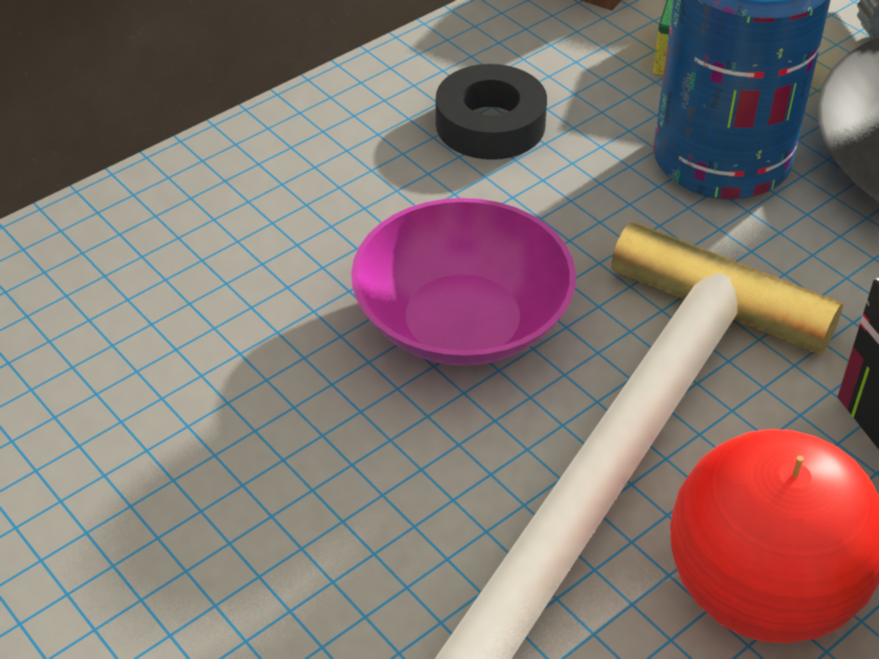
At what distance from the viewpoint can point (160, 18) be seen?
919 mm

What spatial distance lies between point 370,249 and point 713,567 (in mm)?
243

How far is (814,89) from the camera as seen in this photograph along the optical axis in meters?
0.83

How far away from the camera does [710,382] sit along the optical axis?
2.215ft

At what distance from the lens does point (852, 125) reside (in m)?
0.79

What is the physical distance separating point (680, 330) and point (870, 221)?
0.16 m

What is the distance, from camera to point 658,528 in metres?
0.62

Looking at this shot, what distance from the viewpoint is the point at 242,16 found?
96.4 centimetres

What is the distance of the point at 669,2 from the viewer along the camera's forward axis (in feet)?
2.72

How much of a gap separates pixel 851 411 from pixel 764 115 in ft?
0.52

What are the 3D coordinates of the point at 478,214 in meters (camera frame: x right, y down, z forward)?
(0.020, -0.058, 0.716)

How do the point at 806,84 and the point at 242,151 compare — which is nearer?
the point at 806,84

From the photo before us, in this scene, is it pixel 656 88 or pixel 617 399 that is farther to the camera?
pixel 656 88

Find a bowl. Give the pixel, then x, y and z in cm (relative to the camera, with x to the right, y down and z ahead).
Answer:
[463,280], at (1.2, -2.5, 71.7)

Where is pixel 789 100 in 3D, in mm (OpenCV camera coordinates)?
(175, -115, 717)

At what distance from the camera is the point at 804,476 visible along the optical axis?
1.771ft

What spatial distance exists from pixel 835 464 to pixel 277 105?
408mm

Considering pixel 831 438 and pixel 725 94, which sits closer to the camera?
pixel 831 438
